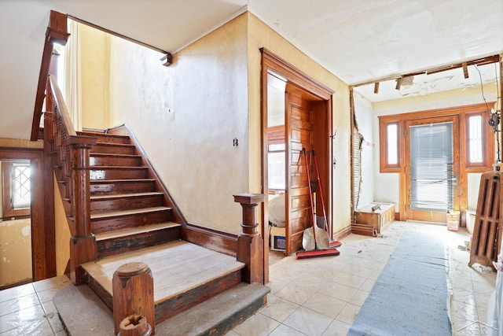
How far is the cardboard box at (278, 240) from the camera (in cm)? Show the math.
Opposite edges: (277, 226), (277, 251)
Actual size: about 36.0 cm
Size in the image = 251 - 226 = 25 px
Focal length: about 240 px
Depth = focal length * actual size / size in the image = 240 * 36.0 / 25 = 345.6 cm
